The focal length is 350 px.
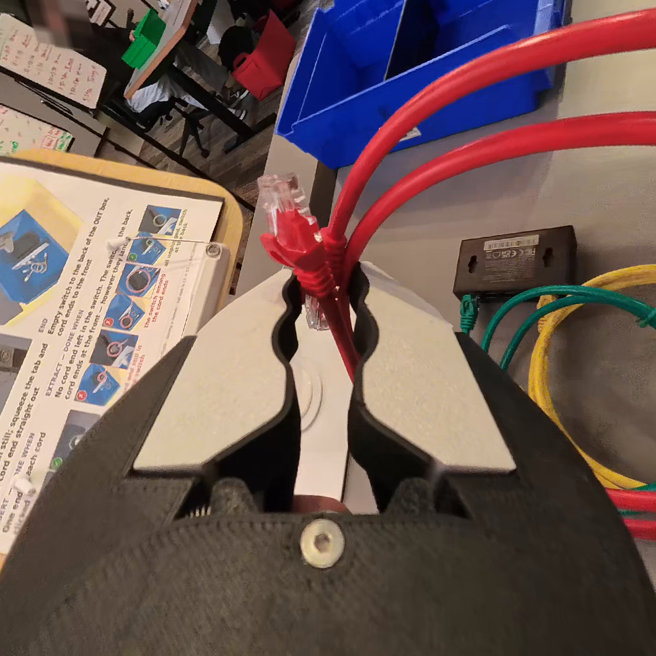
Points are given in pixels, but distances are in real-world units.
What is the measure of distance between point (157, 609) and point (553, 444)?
0.068 metres

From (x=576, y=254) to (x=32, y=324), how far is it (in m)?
0.425

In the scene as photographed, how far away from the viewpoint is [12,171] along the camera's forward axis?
29.3 cm

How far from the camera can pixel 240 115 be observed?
8.454ft

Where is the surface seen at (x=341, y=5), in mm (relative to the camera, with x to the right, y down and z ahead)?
(17, -440, 440)

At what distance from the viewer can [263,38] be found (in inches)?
84.29

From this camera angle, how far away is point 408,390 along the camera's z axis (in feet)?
0.258

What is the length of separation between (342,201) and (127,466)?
3.30 inches

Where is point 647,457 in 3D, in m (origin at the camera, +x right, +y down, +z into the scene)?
(0.192, 0.076, 0.221)

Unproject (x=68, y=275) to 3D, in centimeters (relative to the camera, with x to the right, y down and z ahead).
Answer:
(-21.1, -4.4, 28.0)

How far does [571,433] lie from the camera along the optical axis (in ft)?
0.813

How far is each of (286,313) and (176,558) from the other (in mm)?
62

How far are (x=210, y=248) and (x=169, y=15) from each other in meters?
2.643

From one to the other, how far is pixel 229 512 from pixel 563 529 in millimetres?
52

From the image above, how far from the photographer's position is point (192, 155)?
3068 mm

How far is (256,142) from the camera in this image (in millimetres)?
2327

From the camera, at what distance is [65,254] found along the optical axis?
283 millimetres

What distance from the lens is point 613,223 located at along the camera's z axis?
0.259m
